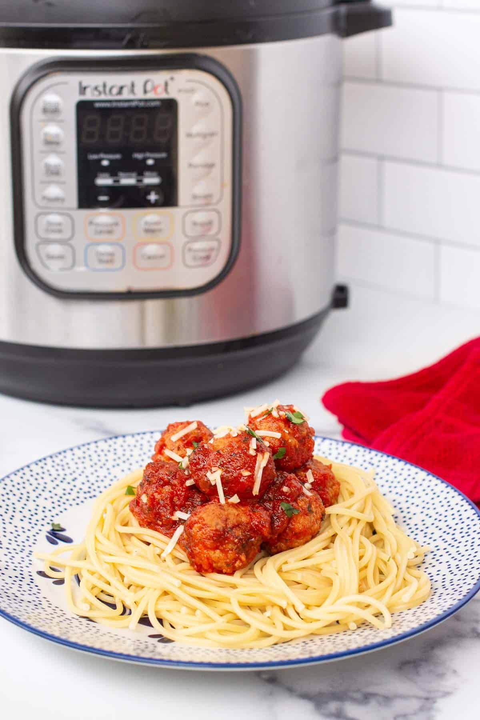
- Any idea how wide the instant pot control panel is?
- Around 15.4 centimetres.
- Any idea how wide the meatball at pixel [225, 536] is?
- Around 4.5 centimetres.
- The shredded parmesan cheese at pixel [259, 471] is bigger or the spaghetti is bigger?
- The spaghetti.
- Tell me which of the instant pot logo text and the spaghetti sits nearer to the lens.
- The spaghetti.
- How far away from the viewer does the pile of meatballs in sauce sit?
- Around 79.5 centimetres.
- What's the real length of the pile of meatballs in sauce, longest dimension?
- Around 10.8 centimetres.
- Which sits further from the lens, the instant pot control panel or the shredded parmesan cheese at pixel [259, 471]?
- The instant pot control panel.
